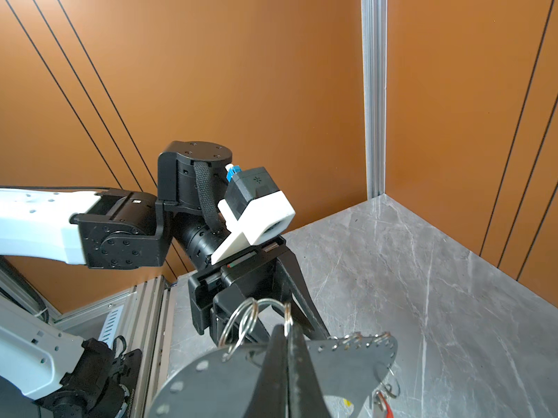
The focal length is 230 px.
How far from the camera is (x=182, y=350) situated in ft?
1.675

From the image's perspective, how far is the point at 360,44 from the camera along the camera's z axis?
58.6cm

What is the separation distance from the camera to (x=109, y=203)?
0.259 metres

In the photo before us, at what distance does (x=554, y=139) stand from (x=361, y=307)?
40.6cm

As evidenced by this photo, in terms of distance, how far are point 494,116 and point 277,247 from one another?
0.454 m

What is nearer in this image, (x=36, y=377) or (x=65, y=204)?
(x=65, y=204)

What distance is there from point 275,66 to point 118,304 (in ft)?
2.348

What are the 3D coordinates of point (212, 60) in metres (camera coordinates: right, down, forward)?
(-0.146, -0.310, 0.517)

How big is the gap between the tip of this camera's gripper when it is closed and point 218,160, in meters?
0.176

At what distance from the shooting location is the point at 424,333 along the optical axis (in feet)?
1.380

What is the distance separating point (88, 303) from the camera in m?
0.689

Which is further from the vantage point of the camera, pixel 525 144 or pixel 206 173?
pixel 525 144

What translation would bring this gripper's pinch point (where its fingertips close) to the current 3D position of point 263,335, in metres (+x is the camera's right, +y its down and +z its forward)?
(-0.013, 0.041, 0.084)

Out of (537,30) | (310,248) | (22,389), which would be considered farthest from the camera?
(310,248)

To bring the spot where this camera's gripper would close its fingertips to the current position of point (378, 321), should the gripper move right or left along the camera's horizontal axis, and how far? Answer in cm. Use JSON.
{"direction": "right", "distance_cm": 19.4}

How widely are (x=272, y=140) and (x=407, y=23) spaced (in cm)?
38.8

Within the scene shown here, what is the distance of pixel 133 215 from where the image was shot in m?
0.249

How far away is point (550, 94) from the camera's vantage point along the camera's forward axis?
0.319 metres

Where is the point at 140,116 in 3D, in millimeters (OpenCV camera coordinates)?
(-307, -194, 527)

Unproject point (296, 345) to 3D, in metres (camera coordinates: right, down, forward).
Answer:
(0.006, 0.043, 0.080)

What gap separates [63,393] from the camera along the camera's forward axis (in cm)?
35.2

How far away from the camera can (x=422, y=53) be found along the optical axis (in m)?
0.483

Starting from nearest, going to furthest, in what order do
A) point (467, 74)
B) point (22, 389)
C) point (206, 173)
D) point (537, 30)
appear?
1. point (206, 173)
2. point (537, 30)
3. point (22, 389)
4. point (467, 74)

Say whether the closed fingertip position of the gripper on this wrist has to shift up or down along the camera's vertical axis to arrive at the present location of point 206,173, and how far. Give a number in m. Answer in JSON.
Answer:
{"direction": "up", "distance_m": 0.080}

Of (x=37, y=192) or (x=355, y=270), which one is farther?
(x=355, y=270)

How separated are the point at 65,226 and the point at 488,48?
2.052 feet

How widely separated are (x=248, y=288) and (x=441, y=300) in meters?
0.440
